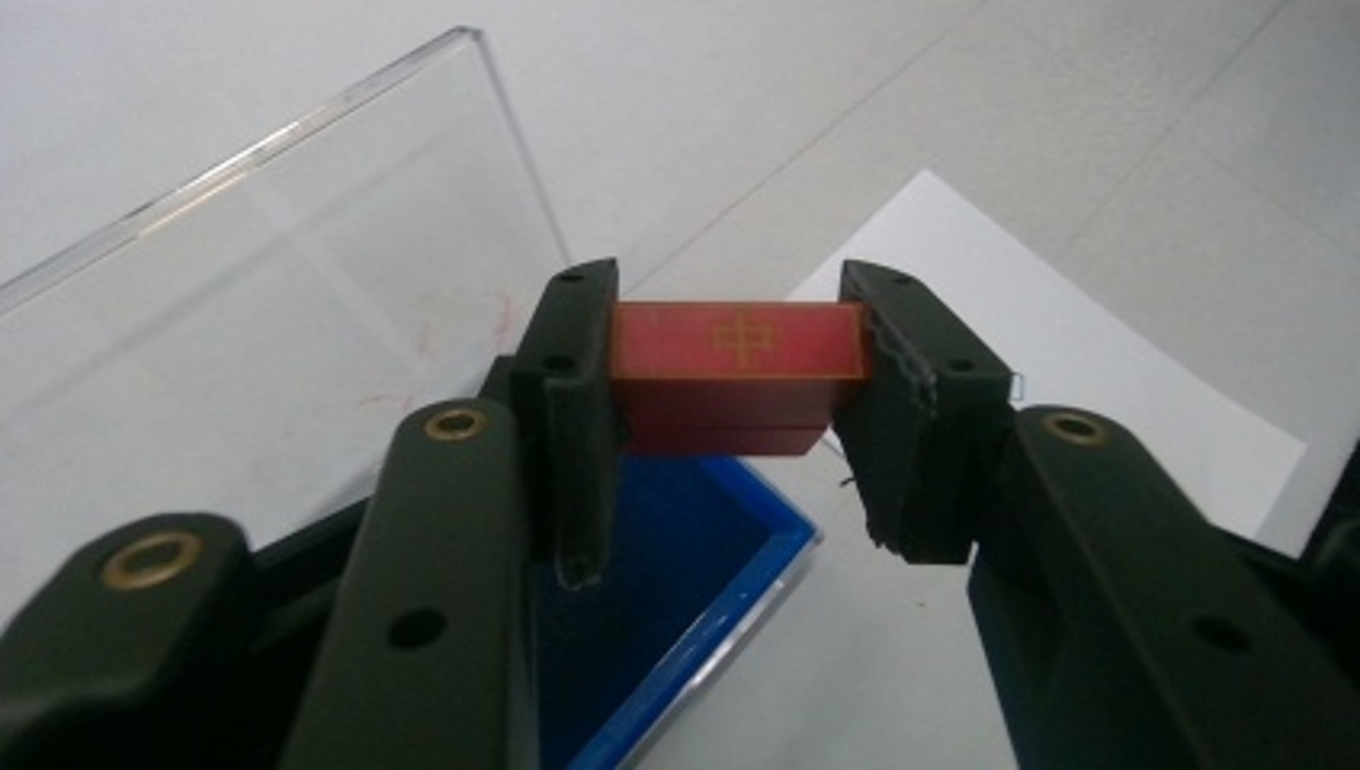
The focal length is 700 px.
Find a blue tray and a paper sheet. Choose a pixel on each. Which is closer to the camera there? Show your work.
Blue tray: pixel (691, 563), depth ≈ 17.3 cm
Paper sheet: pixel (1108, 370), depth ≈ 22.5 cm
Compare the depths: 17.3 < 22.5
Answer: blue tray
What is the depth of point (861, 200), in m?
0.24
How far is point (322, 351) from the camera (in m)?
0.20
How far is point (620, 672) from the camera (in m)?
0.16
